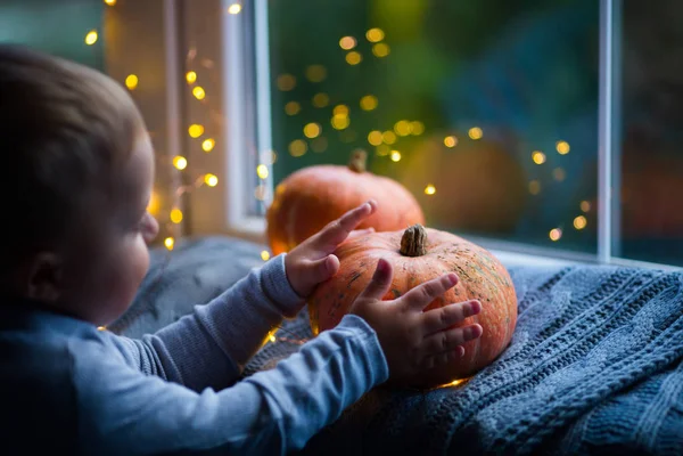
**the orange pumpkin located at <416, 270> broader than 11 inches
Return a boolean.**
False

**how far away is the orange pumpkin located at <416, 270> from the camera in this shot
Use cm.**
85.8

